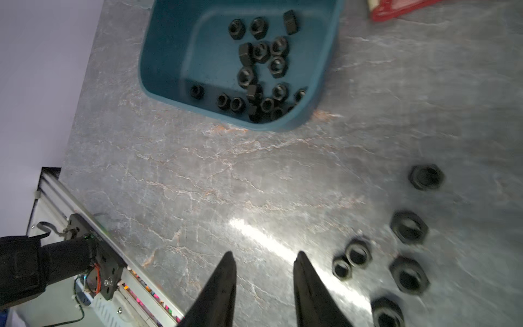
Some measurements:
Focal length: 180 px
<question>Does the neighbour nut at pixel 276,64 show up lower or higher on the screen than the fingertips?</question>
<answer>The neighbour nut at pixel 276,64 is higher in the picture.</answer>
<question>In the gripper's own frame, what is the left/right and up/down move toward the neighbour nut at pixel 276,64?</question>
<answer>It's 17 mm to the right and 86 mm up in the gripper's frame.</answer>
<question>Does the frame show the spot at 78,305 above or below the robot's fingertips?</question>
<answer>In the frame, the spot at 78,305 is below the robot's fingertips.</answer>
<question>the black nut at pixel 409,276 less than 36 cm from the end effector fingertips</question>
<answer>Yes</answer>
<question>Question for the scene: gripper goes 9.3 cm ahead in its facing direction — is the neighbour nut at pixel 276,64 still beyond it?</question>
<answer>Yes</answer>
